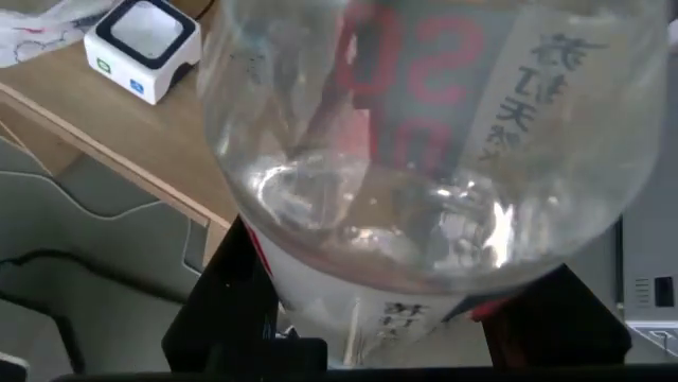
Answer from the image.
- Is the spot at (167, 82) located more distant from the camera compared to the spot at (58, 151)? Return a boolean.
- false
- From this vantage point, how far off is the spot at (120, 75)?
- 44.2cm
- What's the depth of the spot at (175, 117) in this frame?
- 47.6cm
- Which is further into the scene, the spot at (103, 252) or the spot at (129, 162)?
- the spot at (103, 252)
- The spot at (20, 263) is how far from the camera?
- 90.2cm
